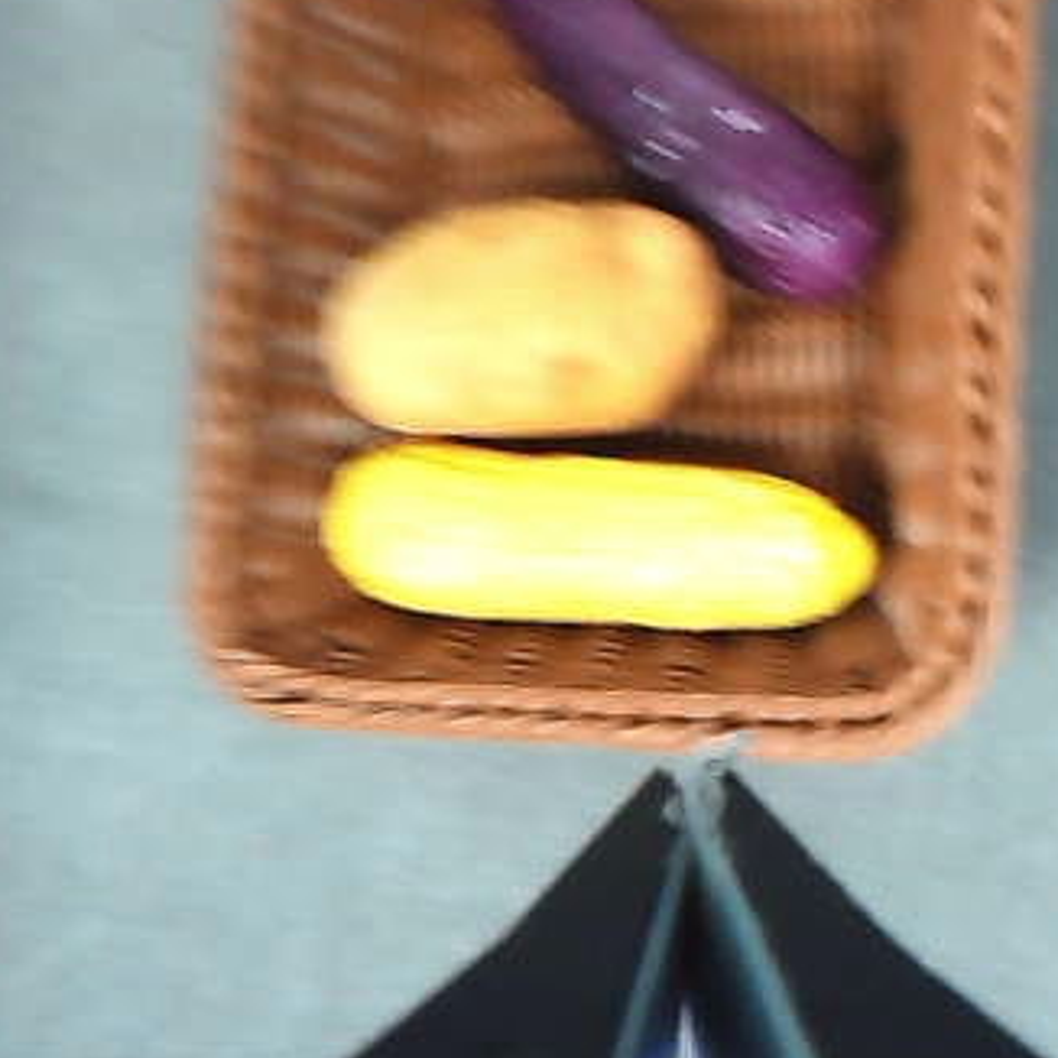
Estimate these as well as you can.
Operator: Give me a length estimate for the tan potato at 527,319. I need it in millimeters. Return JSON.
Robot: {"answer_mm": 94}
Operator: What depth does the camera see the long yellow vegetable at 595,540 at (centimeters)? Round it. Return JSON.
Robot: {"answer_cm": 34}
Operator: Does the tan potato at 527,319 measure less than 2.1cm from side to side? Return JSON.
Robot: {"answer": false}
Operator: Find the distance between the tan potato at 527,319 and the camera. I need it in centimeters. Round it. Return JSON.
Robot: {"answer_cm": 33}
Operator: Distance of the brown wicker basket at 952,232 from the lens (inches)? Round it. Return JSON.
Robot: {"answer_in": 13}
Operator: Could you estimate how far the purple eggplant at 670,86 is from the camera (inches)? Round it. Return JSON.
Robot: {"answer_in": 13}
